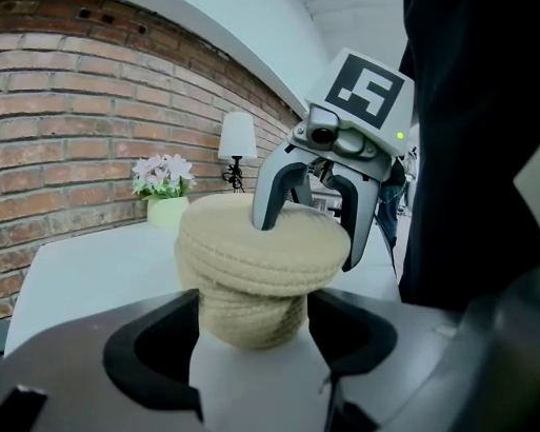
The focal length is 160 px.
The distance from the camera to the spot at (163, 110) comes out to 38 centimetres.
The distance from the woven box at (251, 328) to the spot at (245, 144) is 58 centimetres.
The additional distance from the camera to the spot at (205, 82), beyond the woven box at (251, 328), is 39 centimetres.
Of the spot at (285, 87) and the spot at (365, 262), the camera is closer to the spot at (365, 262).
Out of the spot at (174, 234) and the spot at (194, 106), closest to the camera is the spot at (174, 234).
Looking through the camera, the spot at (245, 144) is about 56 centimetres away.
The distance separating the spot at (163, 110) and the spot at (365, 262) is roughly 68 centimetres.
